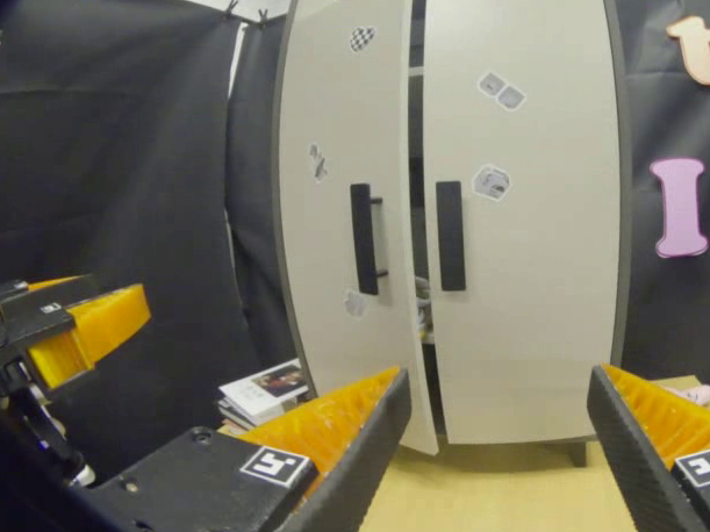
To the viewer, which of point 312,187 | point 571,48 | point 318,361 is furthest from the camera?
point 318,361

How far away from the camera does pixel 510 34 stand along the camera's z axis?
34.6 centimetres

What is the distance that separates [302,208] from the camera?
53.6cm

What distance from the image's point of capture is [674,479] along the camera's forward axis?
0.166ft

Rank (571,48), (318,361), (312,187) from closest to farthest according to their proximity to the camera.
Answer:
(571,48)
(312,187)
(318,361)

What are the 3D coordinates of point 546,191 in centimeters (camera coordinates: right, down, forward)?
(22.2, -10.0, 38.6)

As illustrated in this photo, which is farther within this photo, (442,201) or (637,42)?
(637,42)

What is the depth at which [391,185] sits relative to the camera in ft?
1.385

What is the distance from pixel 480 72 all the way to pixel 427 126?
0.101m

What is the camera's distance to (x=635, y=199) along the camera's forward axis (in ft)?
2.479

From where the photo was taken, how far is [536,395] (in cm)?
46.3

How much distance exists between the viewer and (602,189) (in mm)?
365

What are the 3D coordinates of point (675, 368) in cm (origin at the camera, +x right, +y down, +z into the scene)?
(91.0, 40.0, 77.2)

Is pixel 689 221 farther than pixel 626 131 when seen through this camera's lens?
Yes

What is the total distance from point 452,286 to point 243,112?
1.082 meters

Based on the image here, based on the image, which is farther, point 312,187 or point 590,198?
point 312,187

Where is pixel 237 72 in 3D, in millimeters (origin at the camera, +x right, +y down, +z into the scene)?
(-495, -737, 1141)

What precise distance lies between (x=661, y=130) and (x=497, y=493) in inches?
42.00

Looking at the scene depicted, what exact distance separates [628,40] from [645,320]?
947 mm

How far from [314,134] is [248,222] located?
2.633 feet

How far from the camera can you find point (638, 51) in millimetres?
635

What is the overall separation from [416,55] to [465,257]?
1.005ft

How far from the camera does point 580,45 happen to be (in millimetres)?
321
